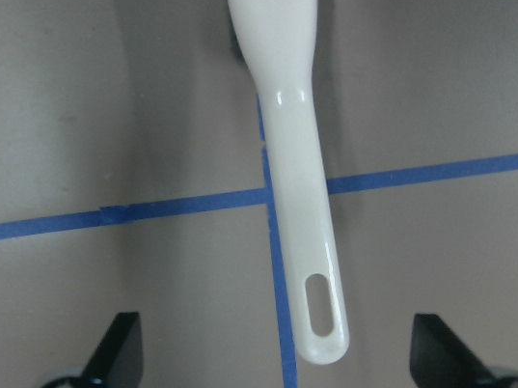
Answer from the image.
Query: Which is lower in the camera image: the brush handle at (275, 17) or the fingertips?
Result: In the camera image, the fingertips appear lower than the brush handle at (275, 17).
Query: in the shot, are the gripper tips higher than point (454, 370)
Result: Yes.
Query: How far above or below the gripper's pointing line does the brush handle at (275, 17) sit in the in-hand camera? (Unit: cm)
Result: In the gripper's frame, the brush handle at (275, 17) sits relative to its pointing line, up or down, at 11.2 centimeters up.
